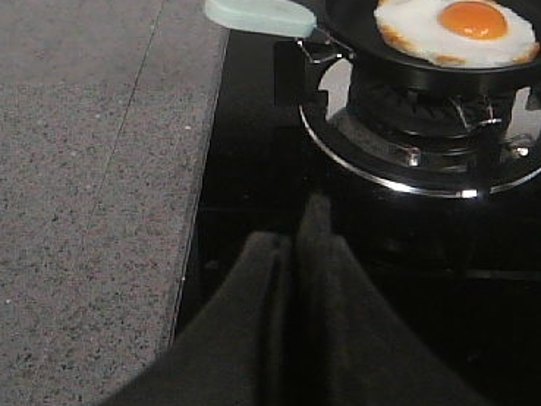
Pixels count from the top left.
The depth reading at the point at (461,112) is 40.0 cm.
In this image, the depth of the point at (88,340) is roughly 37.1 cm.
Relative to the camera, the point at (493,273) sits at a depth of 39.3 cm.
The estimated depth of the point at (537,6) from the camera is 45.6 cm.
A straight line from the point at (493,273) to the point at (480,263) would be 0.9 cm long.
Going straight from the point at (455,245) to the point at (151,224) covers 17.4 cm.
